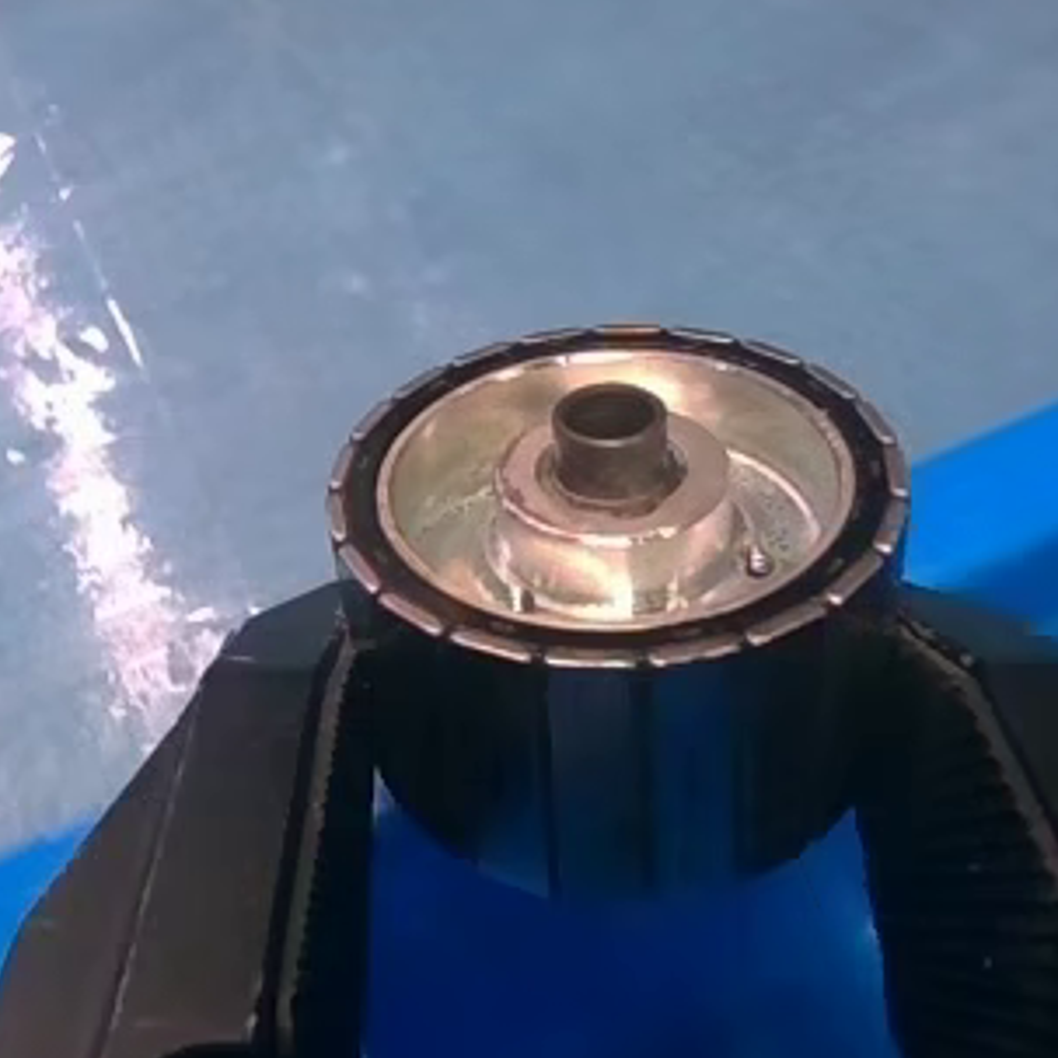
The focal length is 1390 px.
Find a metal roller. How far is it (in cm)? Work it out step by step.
Pixel: (616, 539)
Opposite edges: (350, 612), (885, 612)
Apparent size = 885 - 350 = 535 px
True size ≈ 3.2 cm
Depth = focal length * true size / apparent size = 1390 * 3.2 / 535 = 8.3 cm
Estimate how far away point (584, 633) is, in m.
0.08
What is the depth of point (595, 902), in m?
0.09
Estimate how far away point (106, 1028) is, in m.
0.06
